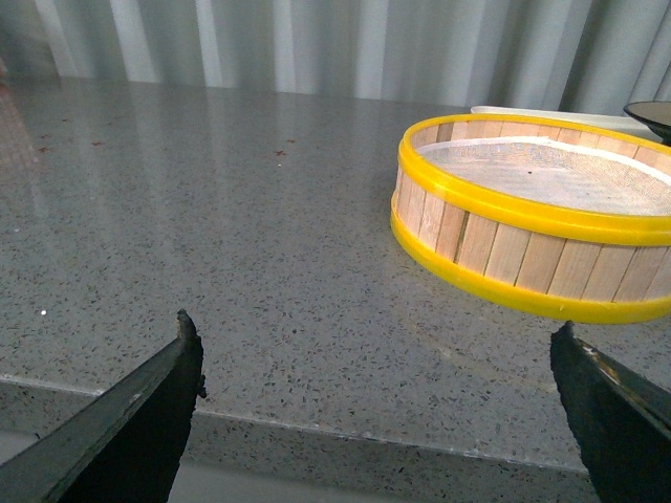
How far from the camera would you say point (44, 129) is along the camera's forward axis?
528mm

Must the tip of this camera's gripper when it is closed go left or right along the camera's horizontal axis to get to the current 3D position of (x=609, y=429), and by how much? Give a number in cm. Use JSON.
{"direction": "right", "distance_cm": 4.5}

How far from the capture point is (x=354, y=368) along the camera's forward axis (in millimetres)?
206

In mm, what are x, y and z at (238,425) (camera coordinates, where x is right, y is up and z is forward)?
(-42, -74, 183)

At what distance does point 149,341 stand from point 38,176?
0.28 meters

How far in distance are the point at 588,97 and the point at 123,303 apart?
80.1 cm

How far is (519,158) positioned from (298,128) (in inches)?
11.92

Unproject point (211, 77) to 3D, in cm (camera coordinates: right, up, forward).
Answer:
(-23.0, 33.6, 77.4)

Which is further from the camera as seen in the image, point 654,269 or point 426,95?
point 426,95

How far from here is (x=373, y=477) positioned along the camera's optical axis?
0.607 feet

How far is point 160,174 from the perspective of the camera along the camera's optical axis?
411mm

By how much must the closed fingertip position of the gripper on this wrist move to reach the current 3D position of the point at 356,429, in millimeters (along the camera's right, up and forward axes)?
(0, -52, 77)

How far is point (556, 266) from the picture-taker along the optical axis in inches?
9.04

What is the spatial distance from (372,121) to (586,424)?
1.981 feet

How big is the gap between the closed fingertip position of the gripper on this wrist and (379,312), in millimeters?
143

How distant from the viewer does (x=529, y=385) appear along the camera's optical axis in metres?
0.20

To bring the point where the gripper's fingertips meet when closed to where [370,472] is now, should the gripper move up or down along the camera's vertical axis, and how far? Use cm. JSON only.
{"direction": "down", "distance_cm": 7.3}

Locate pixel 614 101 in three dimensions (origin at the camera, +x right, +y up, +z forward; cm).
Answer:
(47.6, 26.6, 70.4)

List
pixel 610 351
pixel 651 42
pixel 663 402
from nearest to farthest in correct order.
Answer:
1. pixel 663 402
2. pixel 610 351
3. pixel 651 42

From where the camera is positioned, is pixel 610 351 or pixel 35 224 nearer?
pixel 610 351

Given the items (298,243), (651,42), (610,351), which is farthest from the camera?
(651,42)

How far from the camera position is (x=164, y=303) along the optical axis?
0.24 m

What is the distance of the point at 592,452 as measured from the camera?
8.5 centimetres

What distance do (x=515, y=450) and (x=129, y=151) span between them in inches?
18.38

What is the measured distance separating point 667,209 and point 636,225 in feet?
0.45

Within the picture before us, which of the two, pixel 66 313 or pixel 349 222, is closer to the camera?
pixel 66 313

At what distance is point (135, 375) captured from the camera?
8.0cm
